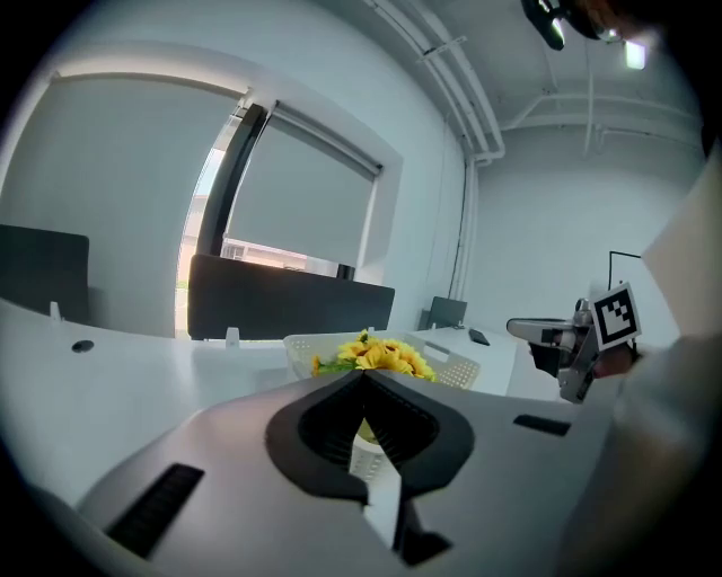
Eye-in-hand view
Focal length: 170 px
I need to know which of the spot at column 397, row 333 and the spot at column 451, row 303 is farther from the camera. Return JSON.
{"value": "spot at column 451, row 303"}

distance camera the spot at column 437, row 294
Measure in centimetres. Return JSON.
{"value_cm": 137.4}

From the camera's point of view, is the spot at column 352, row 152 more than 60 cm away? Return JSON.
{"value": true}

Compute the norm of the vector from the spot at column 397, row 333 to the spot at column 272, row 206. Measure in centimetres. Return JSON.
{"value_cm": 70.4}

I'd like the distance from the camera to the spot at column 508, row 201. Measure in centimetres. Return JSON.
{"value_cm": 140.9}

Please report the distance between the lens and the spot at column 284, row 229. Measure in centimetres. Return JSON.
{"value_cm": 70.1}

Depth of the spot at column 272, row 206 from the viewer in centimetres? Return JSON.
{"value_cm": 64.5}

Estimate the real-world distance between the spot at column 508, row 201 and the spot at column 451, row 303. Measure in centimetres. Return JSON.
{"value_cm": 141.5}

